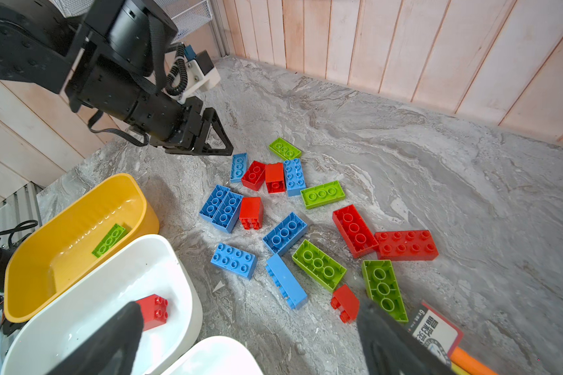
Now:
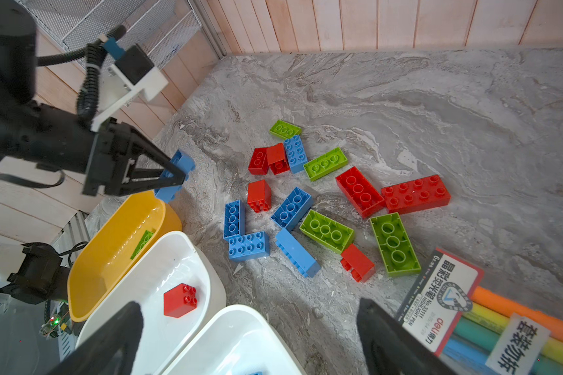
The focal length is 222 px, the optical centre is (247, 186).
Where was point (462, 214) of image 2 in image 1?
[444, 272]
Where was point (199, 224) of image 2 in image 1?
[179, 228]
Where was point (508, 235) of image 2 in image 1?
[482, 300]
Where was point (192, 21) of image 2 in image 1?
[203, 11]
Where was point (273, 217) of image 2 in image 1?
[264, 239]
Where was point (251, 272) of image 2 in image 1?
[233, 293]
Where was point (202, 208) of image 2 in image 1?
[185, 211]
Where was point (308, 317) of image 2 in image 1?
[290, 352]
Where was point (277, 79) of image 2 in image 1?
[281, 95]
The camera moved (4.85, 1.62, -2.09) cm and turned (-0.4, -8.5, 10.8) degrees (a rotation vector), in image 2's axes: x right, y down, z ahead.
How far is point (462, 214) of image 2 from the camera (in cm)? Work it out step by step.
Same point in image 1: (444, 272)
Lens distortion: small
Corrected for the turn = (444, 272) rotated by (0.4, 8.5, -10.8) degrees = (528, 236)
Shift in x = 528 - 462 = 66 px
Pixels from centre = 528 - 247 = 281 px
Depth = (focal length * move right - pixels from centre * move ahead) / shift = (222 * 4.85 - 281 * (-2.09)) / 66 = (1076.7 - (-587.29)) / 66 = 1663.99 / 66 = 25.2 cm
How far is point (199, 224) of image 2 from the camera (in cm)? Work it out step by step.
Same point in image 1: (179, 228)
Lens distortion: small
Corrected for the turn = (179, 228) rotated by (0.4, 8.5, -10.8) degrees = (222, 234)
Shift in x = 222 - 199 = 23 px
Pixels from centre = 222 - 247 = -25 px
Depth = (focal length * move right - pixels from centre * move ahead) / shift = (222 * 4.85 - (-25) * (-2.09)) / 23 = (1076.7 - 52.25) / 23 = 1024.45 / 23 = 44.5 cm
